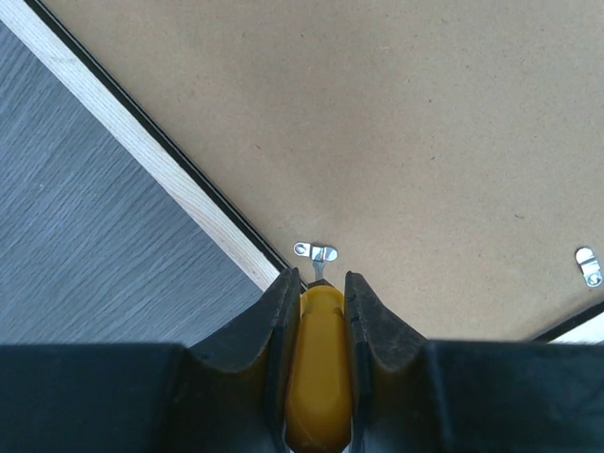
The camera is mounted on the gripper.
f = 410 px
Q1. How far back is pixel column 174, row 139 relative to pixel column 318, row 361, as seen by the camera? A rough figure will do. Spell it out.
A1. One hundred fifteen millimetres.

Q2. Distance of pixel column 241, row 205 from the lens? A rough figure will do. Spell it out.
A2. Two hundred seventeen millimetres.

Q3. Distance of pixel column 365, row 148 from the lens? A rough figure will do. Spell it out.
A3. One hundred ninety-five millimetres.

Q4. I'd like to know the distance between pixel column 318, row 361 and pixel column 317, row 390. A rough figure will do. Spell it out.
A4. Nine millimetres.

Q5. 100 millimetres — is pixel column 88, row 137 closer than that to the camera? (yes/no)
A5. No.

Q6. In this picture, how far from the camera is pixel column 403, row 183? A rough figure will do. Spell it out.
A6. One hundred ninety-seven millimetres.

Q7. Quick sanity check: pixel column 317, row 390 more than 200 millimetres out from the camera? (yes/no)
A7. No.

